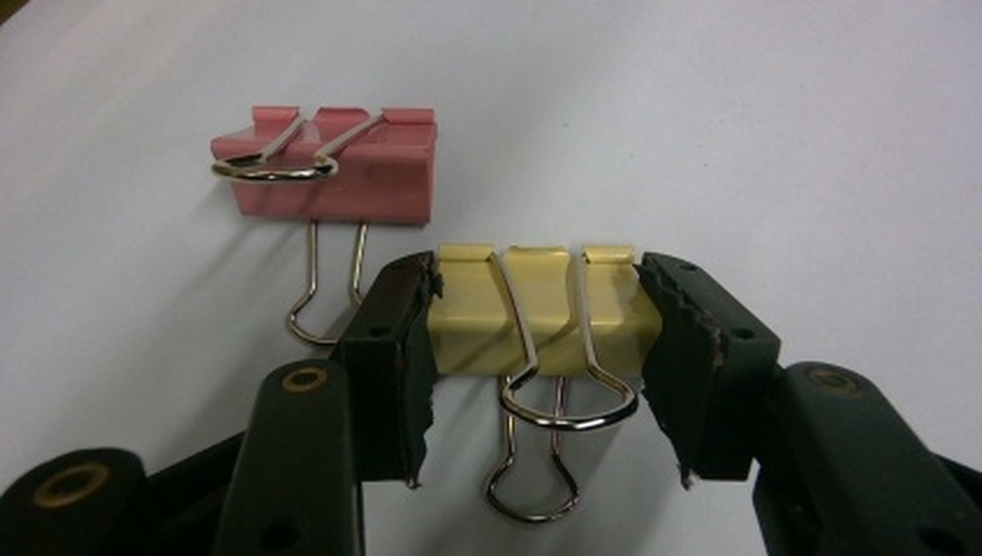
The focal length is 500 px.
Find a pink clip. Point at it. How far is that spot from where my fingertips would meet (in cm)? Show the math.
Where the fingertips would meet: at (533, 311), depth ≈ 11.4 cm
Pink clip: at (380, 186), depth ≈ 10.4 cm
Ahead = object depth - fingertip depth = 10.4 - 11.4 = -1.0 cm
Right of the fingertips ≈ -3.2 cm
Down from the fingertips ≈ -2.7 cm
Distance = sqrt(ahead^2 + right^2 + down^2) = sqrt((-1.0)^2 + (-3.2)^2 + (-2.7)^2) = 4.3 cm
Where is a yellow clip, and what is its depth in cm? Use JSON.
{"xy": [471, 320], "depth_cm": 8.4}
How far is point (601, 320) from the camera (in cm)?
8.4
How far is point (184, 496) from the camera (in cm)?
6.1
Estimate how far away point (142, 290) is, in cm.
10.9
